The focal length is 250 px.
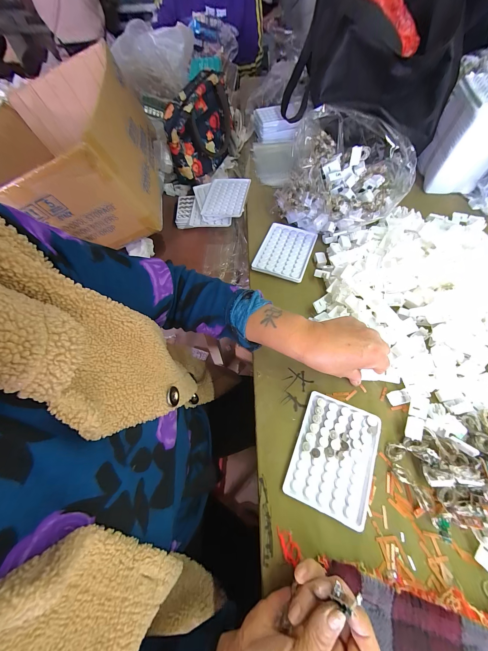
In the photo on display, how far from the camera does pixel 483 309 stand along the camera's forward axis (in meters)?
0.36

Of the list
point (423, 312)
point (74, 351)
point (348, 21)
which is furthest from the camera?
point (348, 21)

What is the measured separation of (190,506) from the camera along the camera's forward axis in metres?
0.36

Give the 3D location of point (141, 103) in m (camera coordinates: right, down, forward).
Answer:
(-0.270, -0.583, 0.647)

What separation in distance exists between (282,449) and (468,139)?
63.4 cm

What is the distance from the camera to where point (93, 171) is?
0.36m

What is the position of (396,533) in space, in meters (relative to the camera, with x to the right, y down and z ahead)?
(0.169, 0.231, 0.274)

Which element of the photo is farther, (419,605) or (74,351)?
(419,605)

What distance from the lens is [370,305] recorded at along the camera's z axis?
0.38 meters

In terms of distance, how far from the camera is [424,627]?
23.0 cm

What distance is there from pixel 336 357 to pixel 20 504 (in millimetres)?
295

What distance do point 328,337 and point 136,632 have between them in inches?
12.46

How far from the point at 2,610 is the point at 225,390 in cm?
40.5

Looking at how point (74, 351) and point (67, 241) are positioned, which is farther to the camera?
point (67, 241)

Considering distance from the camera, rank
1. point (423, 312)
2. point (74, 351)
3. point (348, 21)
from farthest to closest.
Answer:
point (348, 21) → point (423, 312) → point (74, 351)

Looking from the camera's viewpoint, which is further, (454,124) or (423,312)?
(454,124)

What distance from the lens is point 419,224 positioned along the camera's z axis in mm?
431

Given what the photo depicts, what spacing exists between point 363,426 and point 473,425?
13.2 centimetres

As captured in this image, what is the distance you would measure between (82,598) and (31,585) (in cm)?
8.1

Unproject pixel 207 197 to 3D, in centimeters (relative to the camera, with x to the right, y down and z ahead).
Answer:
(-8.4, -29.4, 56.7)

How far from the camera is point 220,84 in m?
0.57

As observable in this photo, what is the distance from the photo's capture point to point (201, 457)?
0.40m

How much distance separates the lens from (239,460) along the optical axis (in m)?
0.93
